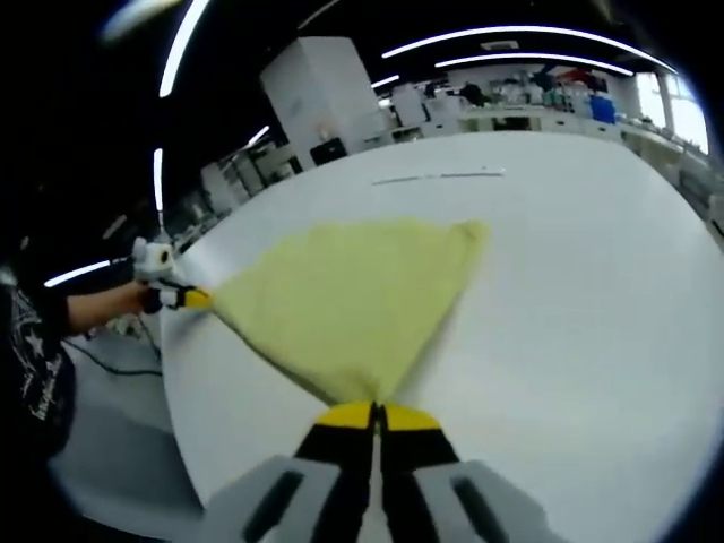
I wonder if the point at x=285, y=273 is further away from the camera than the point at x=329, y=360. Write 1 for yes and 0 for no. Answer: 1
I wonder if the point at x=217, y=450 is further away from the camera than the point at x=550, y=428. Write 1 for yes and 0 for no. Answer: 1
I wonder if the point at x=433, y=369 is further away from the camera than the point at x=221, y=376. Write 1 for yes and 0 for no. Answer: 0
